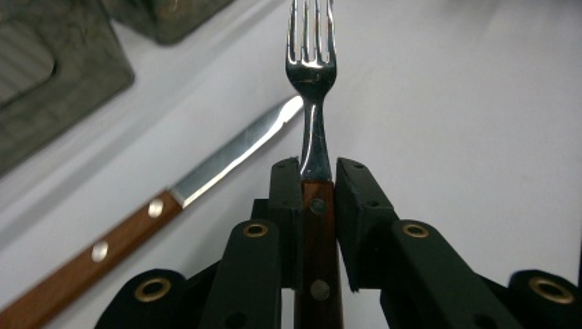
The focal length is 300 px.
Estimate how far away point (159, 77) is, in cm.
18.7
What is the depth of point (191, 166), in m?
0.158
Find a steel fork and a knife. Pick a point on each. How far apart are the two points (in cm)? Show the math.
Steel fork: pixel (312, 70), depth ≈ 10.9 cm
Knife: pixel (47, 298), depth ≈ 11.2 cm
Difference across the image ≈ 13.1 cm
Depth difference = 11.2 - 10.9 = 0.3 cm
Straight-line distance = √(difference across the image² + depth difference²) = √(13.1² + 0.3²) = 13.1 cm
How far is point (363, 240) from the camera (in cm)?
7.6
